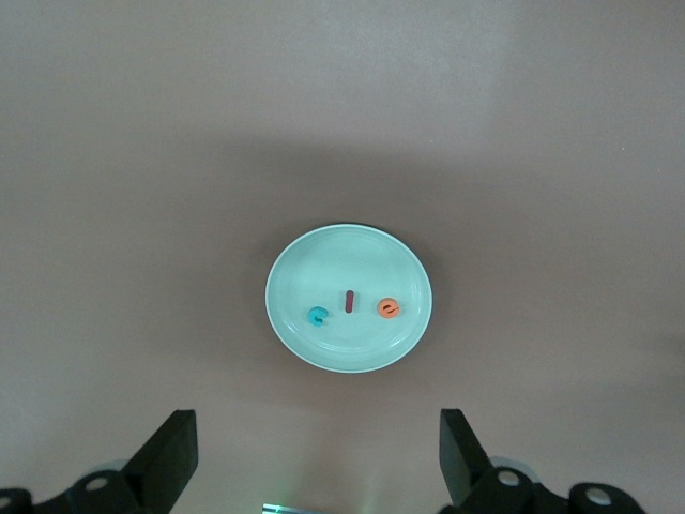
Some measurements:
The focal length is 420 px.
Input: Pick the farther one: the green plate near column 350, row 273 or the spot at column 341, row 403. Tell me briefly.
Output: Farther: the spot at column 341, row 403
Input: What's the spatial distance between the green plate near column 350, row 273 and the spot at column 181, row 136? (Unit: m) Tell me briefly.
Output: approx 0.245 meters
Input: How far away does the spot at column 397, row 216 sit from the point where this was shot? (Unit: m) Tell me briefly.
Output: 0.475 meters, roughly.
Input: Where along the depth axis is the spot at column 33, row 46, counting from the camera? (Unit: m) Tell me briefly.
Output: Close to 0.428 meters.
